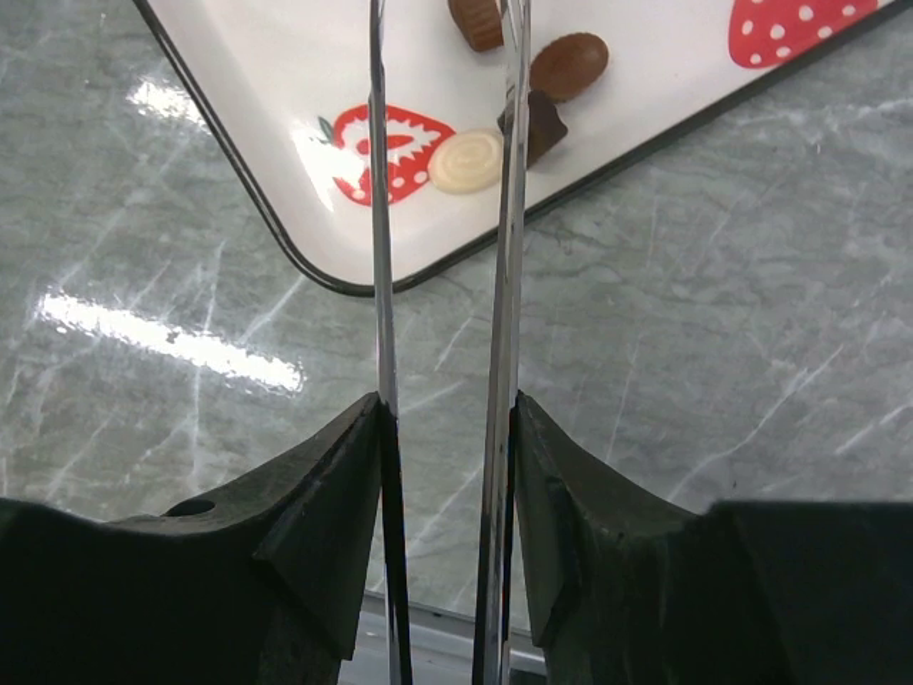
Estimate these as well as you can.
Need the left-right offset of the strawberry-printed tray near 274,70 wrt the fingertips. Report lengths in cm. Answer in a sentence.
The side offset from the fingertips to the strawberry-printed tray near 274,70 works out to 8.3 cm left.
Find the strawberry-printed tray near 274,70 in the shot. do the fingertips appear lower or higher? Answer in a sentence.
The fingertips are lower in the shot.
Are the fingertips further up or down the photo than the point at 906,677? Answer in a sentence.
The fingertips are further up in the photo.
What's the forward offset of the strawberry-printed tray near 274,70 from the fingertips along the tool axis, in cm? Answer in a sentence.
Moving straight along its axis, the tool tip reaches the level of the strawberry-printed tray near 274,70 after 17.2 cm.
